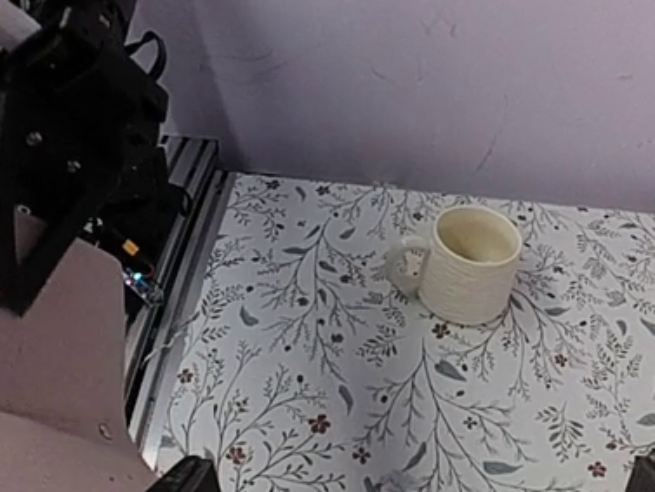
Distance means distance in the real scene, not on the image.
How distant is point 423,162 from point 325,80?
0.179 m

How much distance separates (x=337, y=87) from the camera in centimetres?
74.4

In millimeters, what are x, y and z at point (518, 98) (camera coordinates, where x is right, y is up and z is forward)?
(248, 192, 727)

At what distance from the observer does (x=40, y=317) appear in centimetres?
20.5

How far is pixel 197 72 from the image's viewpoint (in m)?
0.745

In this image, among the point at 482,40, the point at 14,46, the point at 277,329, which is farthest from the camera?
the point at 482,40

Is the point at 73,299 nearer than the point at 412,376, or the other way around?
the point at 73,299

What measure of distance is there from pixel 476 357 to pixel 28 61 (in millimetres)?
478

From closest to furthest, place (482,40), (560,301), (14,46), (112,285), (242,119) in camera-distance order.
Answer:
(14,46), (112,285), (560,301), (482,40), (242,119)

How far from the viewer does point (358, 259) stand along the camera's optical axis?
25.78 inches

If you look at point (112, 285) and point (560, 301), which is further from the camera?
point (560, 301)

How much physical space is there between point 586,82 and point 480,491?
1.742ft

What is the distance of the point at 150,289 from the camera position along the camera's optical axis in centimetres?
59.0

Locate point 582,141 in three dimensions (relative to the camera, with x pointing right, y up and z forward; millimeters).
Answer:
(353, 142, 759)

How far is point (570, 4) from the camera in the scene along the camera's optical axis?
633mm

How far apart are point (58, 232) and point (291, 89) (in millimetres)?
578

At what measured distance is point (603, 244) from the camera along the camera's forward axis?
2.295 ft

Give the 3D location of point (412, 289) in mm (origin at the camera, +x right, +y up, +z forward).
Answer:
(90, -46, 624)

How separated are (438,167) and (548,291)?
25.7cm

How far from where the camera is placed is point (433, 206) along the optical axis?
0.736m

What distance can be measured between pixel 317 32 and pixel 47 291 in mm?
566

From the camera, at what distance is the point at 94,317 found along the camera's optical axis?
23.3 centimetres

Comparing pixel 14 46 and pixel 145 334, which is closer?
pixel 14 46
